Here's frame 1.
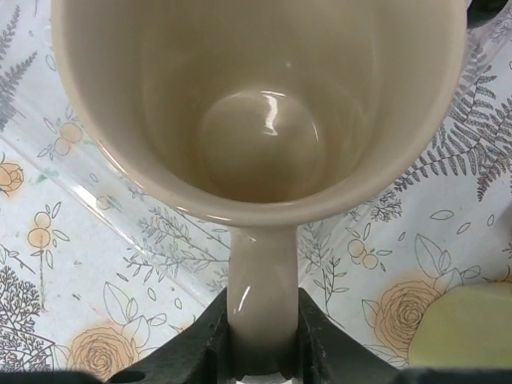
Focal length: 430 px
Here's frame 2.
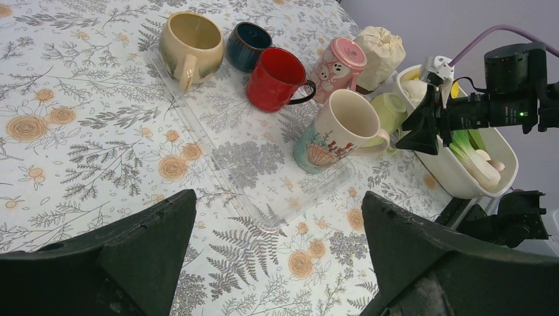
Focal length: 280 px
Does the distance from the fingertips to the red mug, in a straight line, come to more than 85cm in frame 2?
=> no
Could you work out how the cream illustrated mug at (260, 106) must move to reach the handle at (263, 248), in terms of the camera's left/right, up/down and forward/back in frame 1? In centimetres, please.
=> right: 0.1cm / down: 5.3cm / back: 5.2cm
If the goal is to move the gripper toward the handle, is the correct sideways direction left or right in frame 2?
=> left
